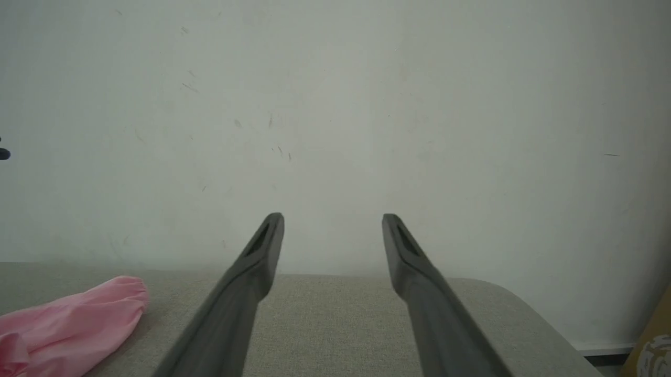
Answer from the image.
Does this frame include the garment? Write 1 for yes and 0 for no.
1
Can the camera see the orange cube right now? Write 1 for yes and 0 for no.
0
